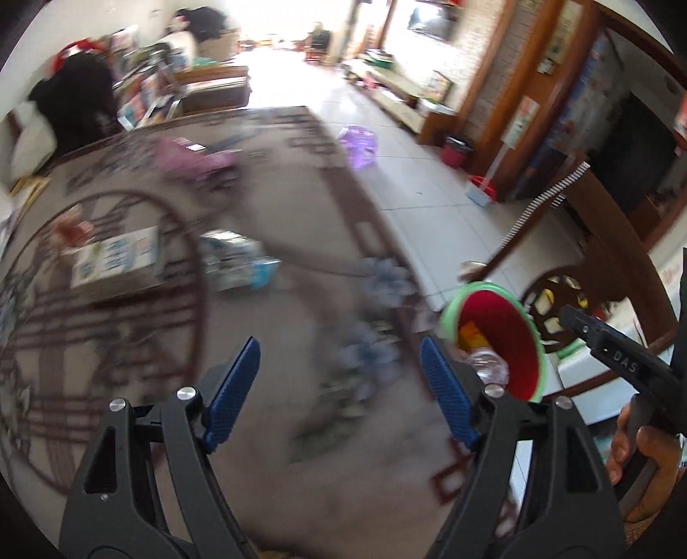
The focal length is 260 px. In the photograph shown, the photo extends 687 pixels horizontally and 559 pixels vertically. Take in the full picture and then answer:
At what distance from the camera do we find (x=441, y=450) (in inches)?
7.57

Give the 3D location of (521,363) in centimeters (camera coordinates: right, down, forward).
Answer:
(35.9, 18.8, 41.7)

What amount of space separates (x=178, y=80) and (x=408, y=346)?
77.11 inches

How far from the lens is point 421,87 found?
2.375 meters

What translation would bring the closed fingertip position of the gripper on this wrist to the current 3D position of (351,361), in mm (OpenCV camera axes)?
(10, 49, 102)

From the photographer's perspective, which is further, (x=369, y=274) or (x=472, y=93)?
(x=472, y=93)

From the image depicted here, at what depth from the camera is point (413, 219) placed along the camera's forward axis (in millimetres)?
1537

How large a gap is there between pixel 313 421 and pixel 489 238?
1812mm

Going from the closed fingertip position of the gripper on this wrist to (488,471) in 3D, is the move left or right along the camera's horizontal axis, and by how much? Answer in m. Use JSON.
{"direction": "right", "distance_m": 0.035}

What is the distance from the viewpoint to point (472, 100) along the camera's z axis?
178.6 centimetres

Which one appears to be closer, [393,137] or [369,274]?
[369,274]

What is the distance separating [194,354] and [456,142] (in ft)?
7.618

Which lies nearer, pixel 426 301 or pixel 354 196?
pixel 426 301

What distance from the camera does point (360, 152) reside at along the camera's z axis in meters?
1.658

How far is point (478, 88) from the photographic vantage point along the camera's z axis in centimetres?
167.2

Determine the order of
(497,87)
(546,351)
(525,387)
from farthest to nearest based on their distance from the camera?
(497,87) > (546,351) > (525,387)

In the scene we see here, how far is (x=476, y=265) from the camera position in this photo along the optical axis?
0.592 m

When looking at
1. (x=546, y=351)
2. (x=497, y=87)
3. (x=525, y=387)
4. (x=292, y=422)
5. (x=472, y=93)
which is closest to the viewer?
(x=292, y=422)

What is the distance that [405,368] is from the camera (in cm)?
23.7

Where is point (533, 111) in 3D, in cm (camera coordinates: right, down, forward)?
(144.4, -119.0, 131.8)

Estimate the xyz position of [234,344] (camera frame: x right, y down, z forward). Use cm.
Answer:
(-9.6, 6.7, 21.7)

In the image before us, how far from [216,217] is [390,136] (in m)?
2.286

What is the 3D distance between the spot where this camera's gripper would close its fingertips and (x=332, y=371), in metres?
0.108

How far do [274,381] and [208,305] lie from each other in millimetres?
97

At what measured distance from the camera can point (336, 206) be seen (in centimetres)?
34.5

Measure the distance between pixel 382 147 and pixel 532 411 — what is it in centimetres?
222.9

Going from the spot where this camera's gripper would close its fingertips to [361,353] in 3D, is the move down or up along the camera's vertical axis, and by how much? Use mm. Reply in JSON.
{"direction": "down", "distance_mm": 43}
